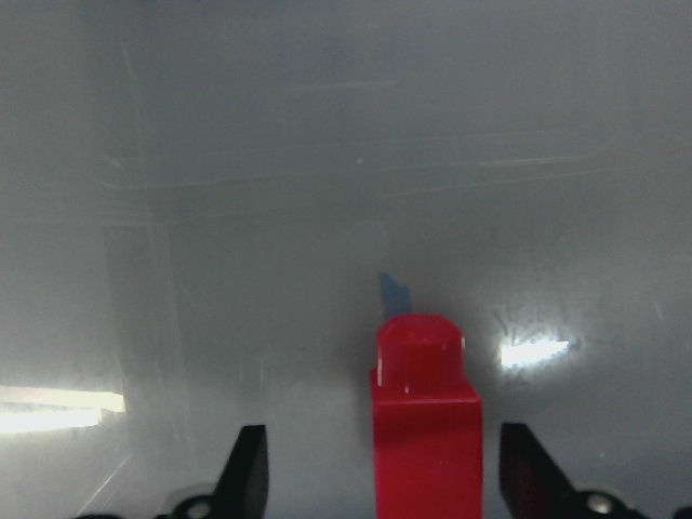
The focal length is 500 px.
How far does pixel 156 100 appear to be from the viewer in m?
0.17

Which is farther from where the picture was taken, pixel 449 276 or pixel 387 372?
pixel 449 276

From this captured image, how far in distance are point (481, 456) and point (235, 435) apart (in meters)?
0.09

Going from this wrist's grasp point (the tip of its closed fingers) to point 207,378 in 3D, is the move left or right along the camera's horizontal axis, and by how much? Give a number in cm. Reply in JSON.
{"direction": "left", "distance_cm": 6.3}

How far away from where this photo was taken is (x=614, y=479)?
18.1 centimetres

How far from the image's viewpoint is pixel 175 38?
164 millimetres

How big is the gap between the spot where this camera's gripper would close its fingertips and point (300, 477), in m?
0.04

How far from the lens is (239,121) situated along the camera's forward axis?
16.7 centimetres

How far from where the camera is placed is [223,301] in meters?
0.17

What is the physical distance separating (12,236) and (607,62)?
0.21 m

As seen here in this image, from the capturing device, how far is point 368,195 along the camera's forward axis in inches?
6.70

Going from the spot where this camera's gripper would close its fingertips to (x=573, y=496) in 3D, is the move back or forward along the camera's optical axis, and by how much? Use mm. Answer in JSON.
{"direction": "back", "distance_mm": 50}

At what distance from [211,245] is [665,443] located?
0.580 ft

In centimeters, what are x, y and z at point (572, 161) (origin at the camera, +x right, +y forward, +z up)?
(7.5, 16.9, 3.3)

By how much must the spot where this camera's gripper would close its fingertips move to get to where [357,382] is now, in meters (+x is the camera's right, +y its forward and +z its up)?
(-0.009, 0.017, 0.015)

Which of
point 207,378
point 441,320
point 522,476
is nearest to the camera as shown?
point 522,476

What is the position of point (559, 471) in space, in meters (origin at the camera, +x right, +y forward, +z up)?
(0.051, 0.122, -0.052)

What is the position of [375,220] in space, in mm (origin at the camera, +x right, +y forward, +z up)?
(9, 171, 13)

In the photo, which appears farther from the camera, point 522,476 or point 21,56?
point 21,56

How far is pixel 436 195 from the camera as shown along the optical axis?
17.0 cm

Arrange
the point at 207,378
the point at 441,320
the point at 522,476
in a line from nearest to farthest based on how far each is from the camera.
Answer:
the point at 522,476, the point at 441,320, the point at 207,378

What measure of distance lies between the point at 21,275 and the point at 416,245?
0.14 m

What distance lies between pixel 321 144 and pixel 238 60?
1.52 inches

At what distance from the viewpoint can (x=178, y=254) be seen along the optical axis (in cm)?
17.2

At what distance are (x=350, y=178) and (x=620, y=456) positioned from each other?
0.456ft

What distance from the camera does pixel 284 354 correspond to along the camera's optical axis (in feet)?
0.58
